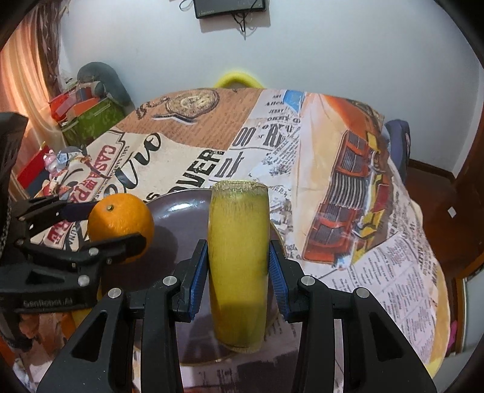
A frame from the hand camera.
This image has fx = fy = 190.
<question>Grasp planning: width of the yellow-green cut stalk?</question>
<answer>Around 3.4 cm</answer>
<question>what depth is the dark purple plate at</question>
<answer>Around 21.4 cm</answer>
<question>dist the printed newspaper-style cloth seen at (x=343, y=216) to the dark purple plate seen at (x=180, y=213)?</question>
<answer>Around 19.3 cm</answer>
